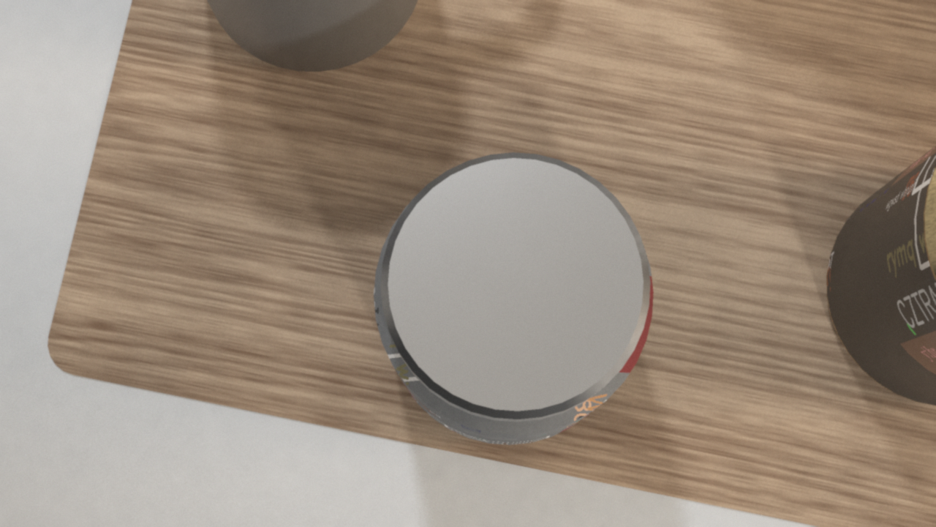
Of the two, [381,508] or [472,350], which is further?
[381,508]

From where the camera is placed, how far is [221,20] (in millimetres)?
462

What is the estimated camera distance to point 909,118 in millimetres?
473

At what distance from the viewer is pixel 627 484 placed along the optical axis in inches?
17.89

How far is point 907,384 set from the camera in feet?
1.425

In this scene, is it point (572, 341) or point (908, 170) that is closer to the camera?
point (572, 341)

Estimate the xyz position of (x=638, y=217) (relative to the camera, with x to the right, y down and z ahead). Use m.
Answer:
(0.055, -0.015, 0.468)

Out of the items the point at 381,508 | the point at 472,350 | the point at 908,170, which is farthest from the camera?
the point at 381,508

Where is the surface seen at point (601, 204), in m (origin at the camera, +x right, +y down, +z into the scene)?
(0.034, -0.015, 0.373)

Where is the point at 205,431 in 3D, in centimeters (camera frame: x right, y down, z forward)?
(-8.3, 5.3, 45.8)

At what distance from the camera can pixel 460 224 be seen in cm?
37.2

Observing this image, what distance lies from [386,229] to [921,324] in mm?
171

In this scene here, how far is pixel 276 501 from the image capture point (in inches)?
17.90

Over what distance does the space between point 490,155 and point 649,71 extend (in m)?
0.118

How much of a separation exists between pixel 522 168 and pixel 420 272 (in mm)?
38

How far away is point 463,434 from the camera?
439 millimetres

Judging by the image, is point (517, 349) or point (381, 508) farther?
point (381, 508)

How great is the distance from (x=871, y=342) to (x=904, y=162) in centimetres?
7.3

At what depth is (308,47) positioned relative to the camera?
1.478 ft

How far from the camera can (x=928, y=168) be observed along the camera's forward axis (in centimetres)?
37.0

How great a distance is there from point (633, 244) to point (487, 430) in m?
0.063

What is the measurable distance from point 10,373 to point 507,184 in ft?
0.612

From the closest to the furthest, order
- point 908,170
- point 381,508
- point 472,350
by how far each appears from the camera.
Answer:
point 472,350 → point 908,170 → point 381,508
